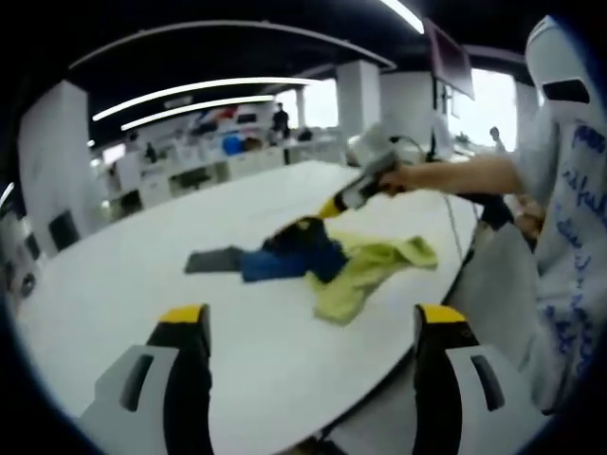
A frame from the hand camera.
What distance separates the table at [142, 284] from the camera? Reply in plain English. Answer: The camera is separated from the table at [142, 284] by 0.359 metres.
What distance separates the point at [200, 264] from the camera? Reply in plain English. Answer: The camera is separated from the point at [200, 264] by 0.443 metres.
What distance separates the point at [412, 104] from the camera? Reply in plain English. Answer: The camera is separated from the point at [412, 104] by 4.030 metres.
What distance separates the garment at [328, 261] from the camera? Reply in plain English. Answer: The camera is separated from the garment at [328, 261] by 0.400 metres.
What distance separates the point at [207, 73] from the camera? Reply in plain English. Answer: The camera is separated from the point at [207, 73] by 3.307 metres.
